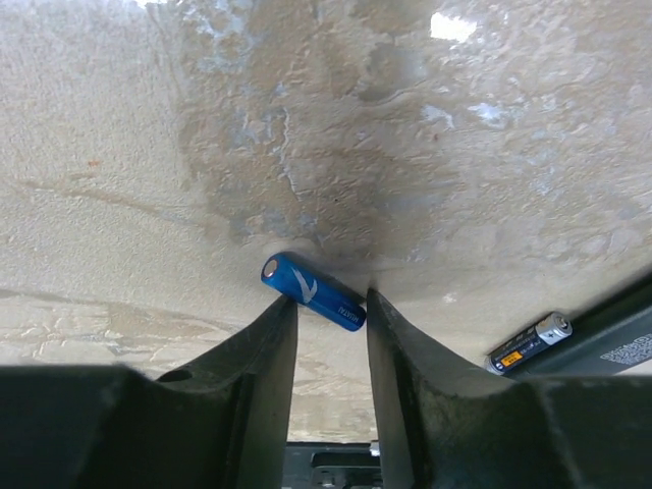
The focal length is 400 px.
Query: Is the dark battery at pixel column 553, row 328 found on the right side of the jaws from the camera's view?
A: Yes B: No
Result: A
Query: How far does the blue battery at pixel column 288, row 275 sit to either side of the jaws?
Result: left 0.5 inches
